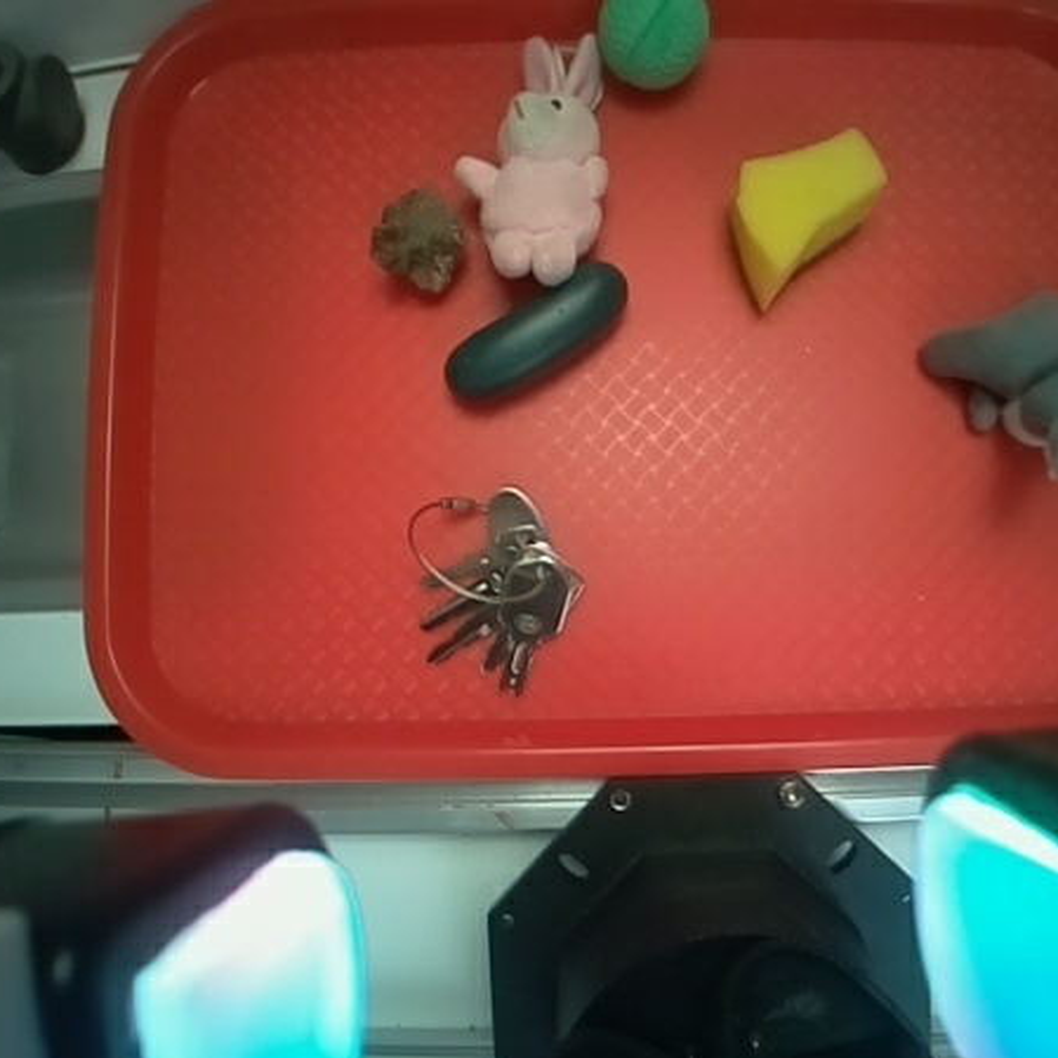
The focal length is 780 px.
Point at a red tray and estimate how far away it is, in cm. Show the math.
Pixel: (163, 592)
Edge pixels: (646, 100), (646, 771)
Apparent size = 771 - 100 = 671 px
Actual size ≈ 25.7 cm
Depth = focal length × actual size / apparent size = 780 × 25.7 / 671 = 29.9 cm
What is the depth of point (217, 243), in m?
0.29
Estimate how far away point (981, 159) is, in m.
0.30
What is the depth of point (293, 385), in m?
0.29
